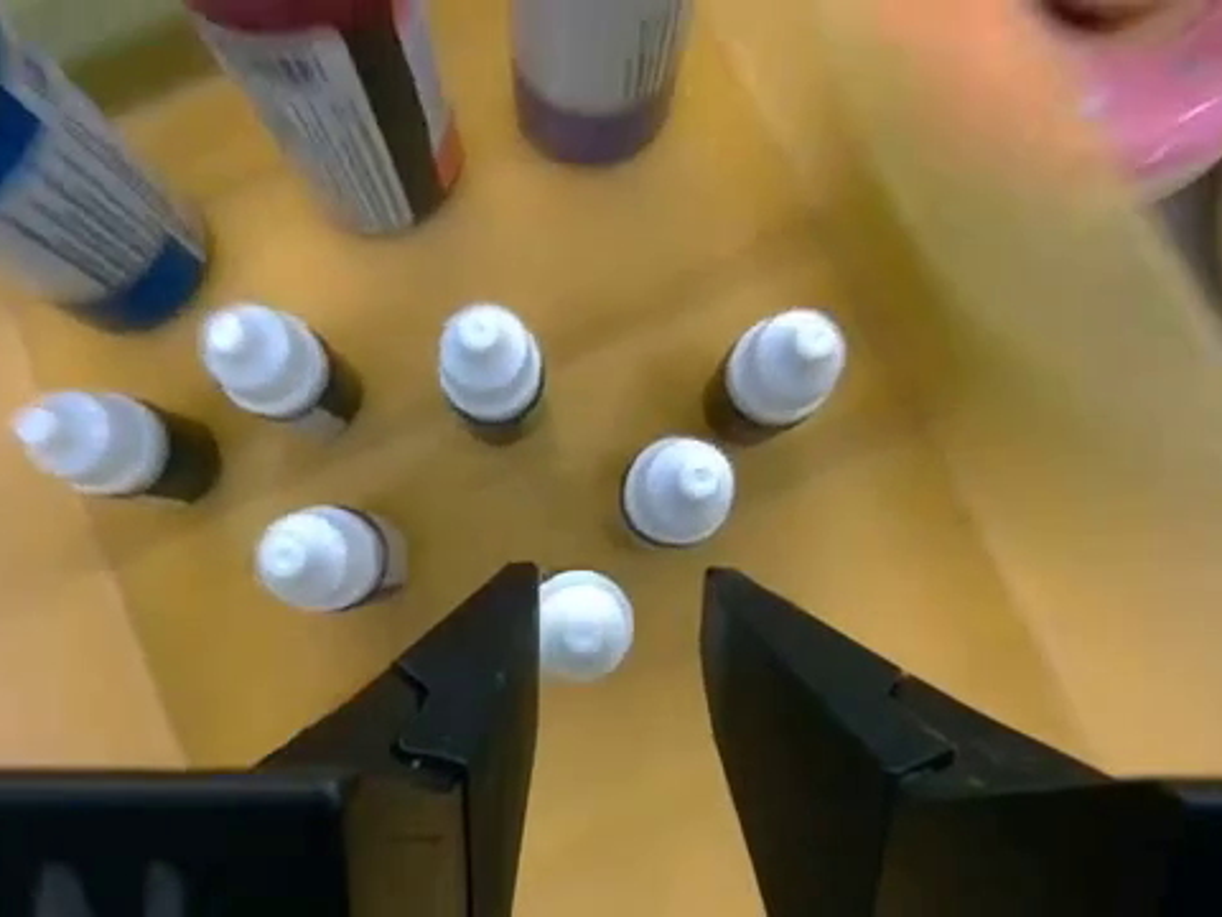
Which side edge of the image, left or right, would the small bottle at pixel 126,449 reach first if pushed sideways along the shortest route out?
Options: left | right
left
If the photo were flipped upside down, which of the red bottle at pixel 329,59 or the small bottle at pixel 126,449 would end up nearer the top edge?
Options: the red bottle | the small bottle
the small bottle
If the wrist rolled 180 degrees so the camera is upside down, would the small bottle at pixel 126,449 show up to the left or right of the red bottle at pixel 329,59?
Options: right | left
right
If y grows downward from the top of the photo, does the small bottle at pixel 126,449 have a smaller y than the red bottle at pixel 329,59?
Options: yes | no
no
